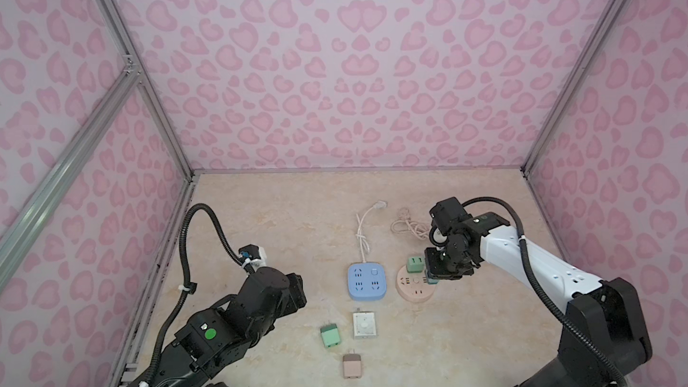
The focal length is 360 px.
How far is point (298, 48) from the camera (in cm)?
95.0
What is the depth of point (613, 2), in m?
0.84
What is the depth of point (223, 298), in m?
0.56
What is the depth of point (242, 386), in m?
0.81
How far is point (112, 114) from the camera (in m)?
0.82
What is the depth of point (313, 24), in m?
0.90
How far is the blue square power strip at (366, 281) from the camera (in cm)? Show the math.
Opposite edges: (347, 281), (386, 281)
True size ~ 10.1 cm
Size in the image = 386 - 347 = 39 px
Distance = focal length * true size / size in the image = 360 * 10.1 / 39 = 93.2 cm
